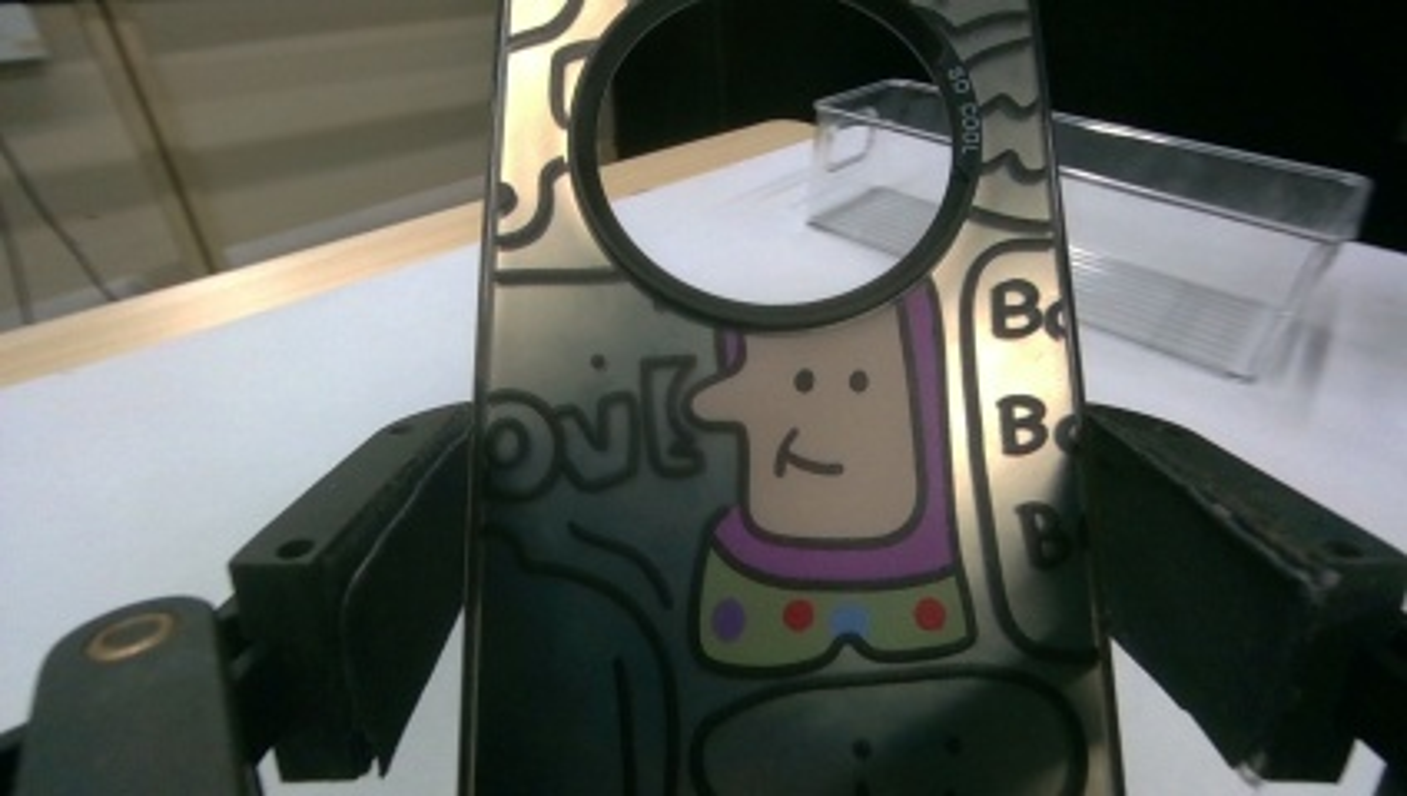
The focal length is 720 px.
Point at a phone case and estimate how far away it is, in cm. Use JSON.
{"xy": [784, 605], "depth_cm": 7.6}
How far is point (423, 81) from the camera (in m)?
1.455
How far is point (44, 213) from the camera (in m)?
1.104
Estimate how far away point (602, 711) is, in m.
0.075
